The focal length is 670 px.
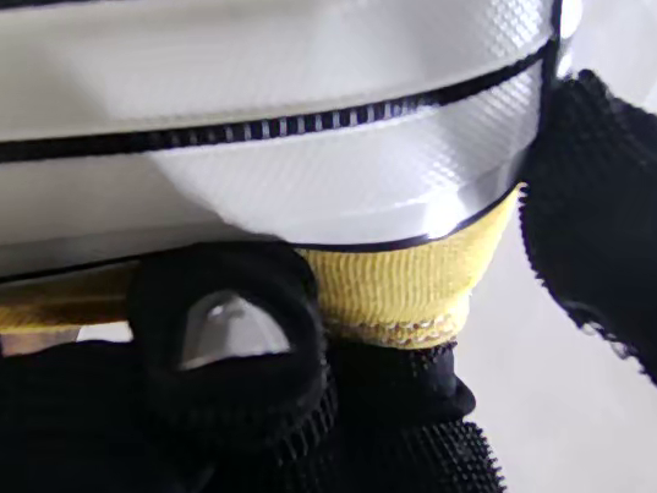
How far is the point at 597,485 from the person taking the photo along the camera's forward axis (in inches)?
21.36

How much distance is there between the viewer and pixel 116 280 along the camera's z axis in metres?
0.087

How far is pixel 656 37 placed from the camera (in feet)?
2.249

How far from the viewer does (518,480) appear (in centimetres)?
52.6

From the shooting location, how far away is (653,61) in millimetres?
676

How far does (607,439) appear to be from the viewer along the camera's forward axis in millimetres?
555

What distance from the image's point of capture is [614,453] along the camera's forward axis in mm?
554
